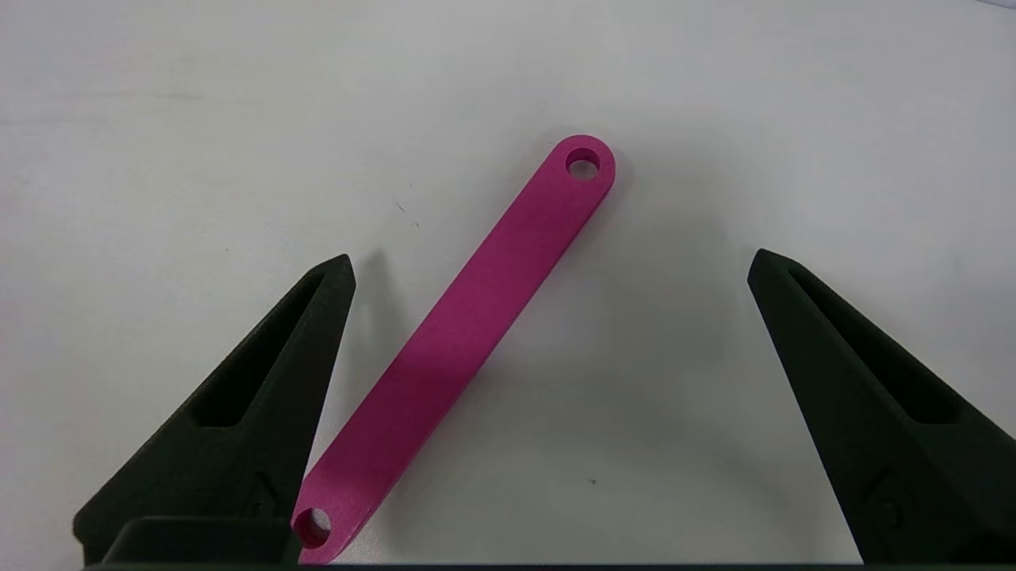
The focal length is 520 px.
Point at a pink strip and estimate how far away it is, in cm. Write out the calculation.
Position in the image: (435, 365)
Edges: (418, 327), (477, 371)
Apparent size = sqrt((477 - 418)**2 + (371 - 327)**2) = 74 px
Actual size ~ 1.8 cm
Distance = focal length * actual size / apparent size = 520 * 1.8 / 74 = 12.6 cm
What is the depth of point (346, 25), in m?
0.16
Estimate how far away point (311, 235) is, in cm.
14.5
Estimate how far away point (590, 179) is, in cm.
13.7
